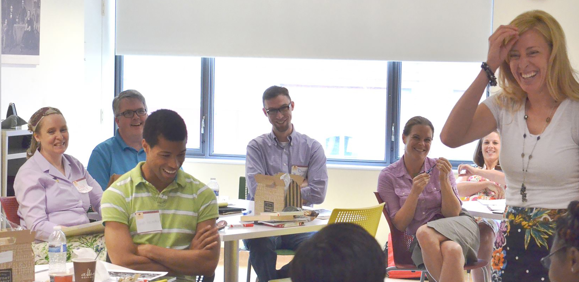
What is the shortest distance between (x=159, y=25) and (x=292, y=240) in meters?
3.36

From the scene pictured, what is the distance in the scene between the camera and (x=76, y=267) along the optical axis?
7.65 feet

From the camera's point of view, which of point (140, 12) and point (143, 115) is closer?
point (143, 115)

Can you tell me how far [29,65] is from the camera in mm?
6010

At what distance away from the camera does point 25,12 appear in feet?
19.3

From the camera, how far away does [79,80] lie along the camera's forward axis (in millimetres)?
6713

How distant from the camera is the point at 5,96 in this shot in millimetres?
5718

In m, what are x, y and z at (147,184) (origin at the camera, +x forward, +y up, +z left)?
(2.87, -0.18, 0.59)

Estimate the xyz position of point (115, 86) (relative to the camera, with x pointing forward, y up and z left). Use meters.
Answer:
(7.40, 0.59, 1.88)

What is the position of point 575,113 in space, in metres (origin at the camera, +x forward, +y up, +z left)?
(2.21, 0.09, -0.90)

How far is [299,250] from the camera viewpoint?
4.92 feet

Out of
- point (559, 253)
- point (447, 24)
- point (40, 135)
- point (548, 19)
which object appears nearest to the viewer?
point (559, 253)

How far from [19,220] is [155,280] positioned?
1.79 meters

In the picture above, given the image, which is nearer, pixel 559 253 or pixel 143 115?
pixel 559 253

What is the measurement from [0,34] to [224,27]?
251 cm

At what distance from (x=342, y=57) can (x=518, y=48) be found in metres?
4.50

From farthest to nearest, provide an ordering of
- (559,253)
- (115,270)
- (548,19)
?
(115,270) > (548,19) > (559,253)

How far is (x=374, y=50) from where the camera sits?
668cm

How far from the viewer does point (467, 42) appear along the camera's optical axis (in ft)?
21.4

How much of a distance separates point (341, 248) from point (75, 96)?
571 cm

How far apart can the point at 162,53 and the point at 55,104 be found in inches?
48.9

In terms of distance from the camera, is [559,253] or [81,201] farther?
[81,201]

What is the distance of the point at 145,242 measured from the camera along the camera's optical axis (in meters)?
2.84
